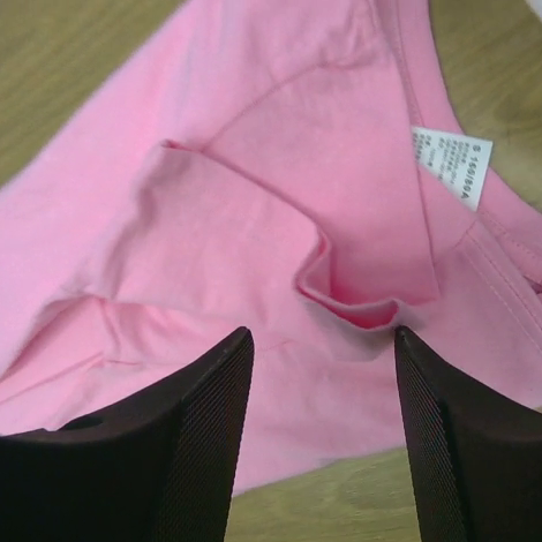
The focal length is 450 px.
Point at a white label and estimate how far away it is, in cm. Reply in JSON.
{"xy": [458, 159], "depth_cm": 19.5}
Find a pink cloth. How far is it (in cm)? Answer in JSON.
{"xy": [238, 182], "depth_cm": 21.8}
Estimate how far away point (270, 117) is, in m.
0.209
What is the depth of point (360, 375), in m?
0.227
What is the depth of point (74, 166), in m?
0.258
